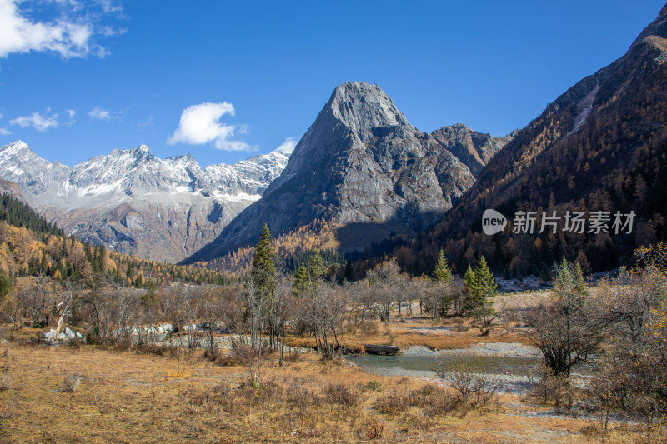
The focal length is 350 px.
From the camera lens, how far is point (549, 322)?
24.1m

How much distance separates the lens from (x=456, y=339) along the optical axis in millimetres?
55500

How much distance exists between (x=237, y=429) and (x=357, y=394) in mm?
9872

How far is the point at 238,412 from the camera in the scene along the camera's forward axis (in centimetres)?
1566

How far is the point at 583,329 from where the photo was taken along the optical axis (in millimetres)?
23078

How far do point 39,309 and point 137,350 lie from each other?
4281cm

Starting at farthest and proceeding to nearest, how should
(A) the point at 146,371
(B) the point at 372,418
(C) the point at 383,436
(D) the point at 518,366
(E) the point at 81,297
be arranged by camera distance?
1. (E) the point at 81,297
2. (D) the point at 518,366
3. (A) the point at 146,371
4. (B) the point at 372,418
5. (C) the point at 383,436

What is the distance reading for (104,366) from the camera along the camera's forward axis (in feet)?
84.5

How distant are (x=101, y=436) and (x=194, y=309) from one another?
62257 mm

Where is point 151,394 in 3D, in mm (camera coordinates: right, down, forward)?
(-9349, 8857, 17969)

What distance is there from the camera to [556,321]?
2398 centimetres

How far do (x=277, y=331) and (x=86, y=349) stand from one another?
21269 mm

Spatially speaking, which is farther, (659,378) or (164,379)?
(164,379)

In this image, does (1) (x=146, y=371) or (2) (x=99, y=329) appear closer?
(1) (x=146, y=371)

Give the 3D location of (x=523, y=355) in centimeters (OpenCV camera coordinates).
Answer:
(2451, 1724, 4525)

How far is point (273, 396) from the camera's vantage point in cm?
1923

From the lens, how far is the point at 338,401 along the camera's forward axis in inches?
770

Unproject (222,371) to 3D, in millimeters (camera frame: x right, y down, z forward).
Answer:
(-9338, 12591, 29375)

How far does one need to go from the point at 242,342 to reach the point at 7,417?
95.9 feet

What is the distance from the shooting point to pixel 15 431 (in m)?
11.2

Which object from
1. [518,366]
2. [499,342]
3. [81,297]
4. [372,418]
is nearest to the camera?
[372,418]

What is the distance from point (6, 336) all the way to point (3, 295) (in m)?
36.7

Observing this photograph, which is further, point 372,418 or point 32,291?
point 32,291
